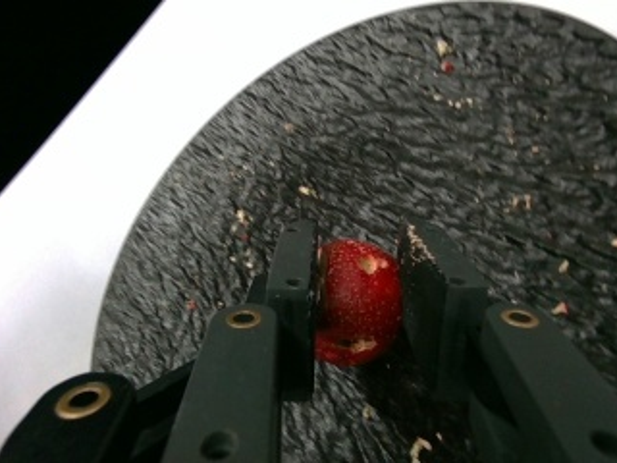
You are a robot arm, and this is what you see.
1. What is the distance between the camera and the spot at pixel (521, 188), in millimetres? No need to be exact. Say it as you would aloud.
one hundred fifteen millimetres
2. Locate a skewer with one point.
not in frame
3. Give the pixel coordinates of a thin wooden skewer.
not in this picture
4. From this vantage point, how far off is the plate at pixel (521, 126), in millimetres? No need to be exact. Say it as you would aloud.
one hundred twenty-two millimetres
5. distance camera the spot at pixel (305, 415)
Give it in millimetres. No need to be exact. Say it as you would aloud.
one hundred twenty-two millimetres
